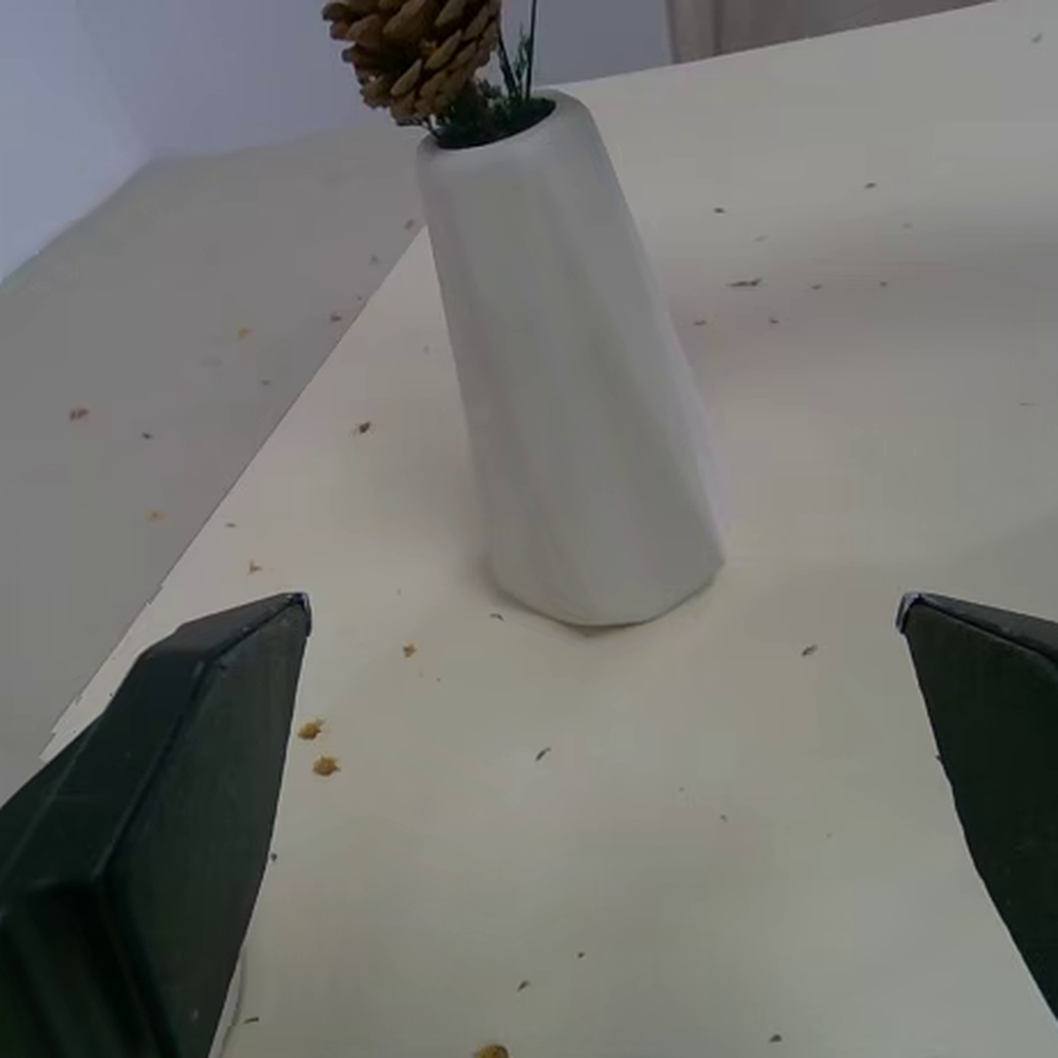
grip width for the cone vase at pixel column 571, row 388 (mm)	58
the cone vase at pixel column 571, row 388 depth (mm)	224
